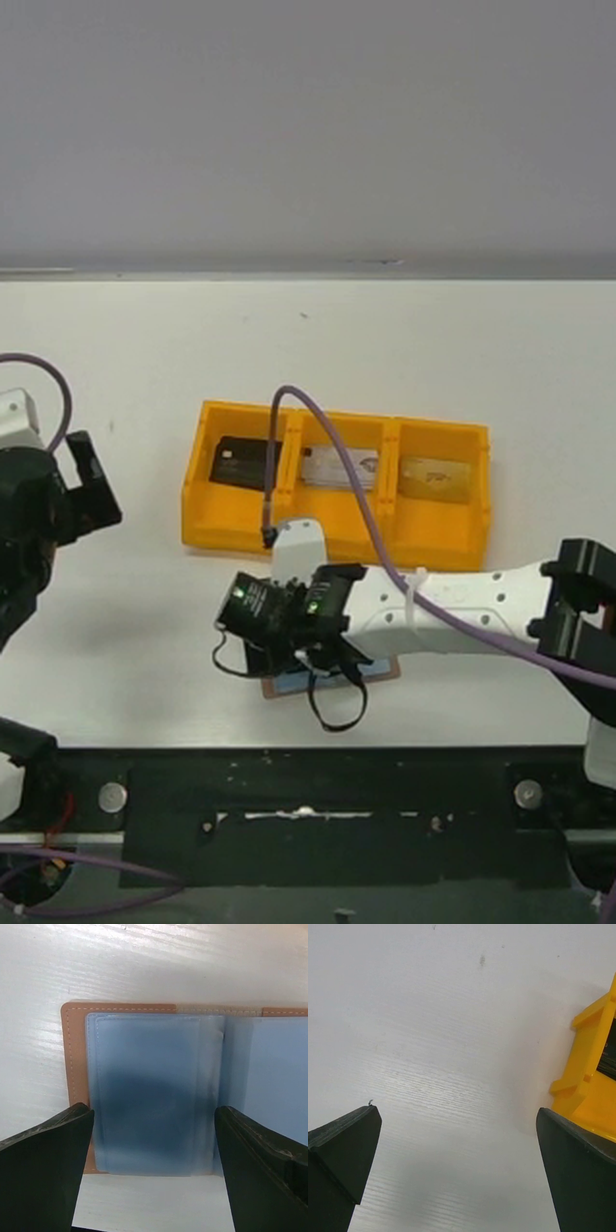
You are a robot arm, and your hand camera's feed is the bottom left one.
The flat card holder at column 285, row 1071 is at a depth of 15.0 cm.
The spot at pixel column 221, row 1205 is at a depth of 18.5 cm.
The spot at pixel column 126, row 1140 is at a depth of 16.4 cm.
The spot at pixel column 270, row 1021 is at a depth of 14.2 cm.
The spot at pixel column 2, row 990 is at a depth of 14.2 cm.
The spot at pixel column 299, row 1116 is at a depth of 15.9 cm.
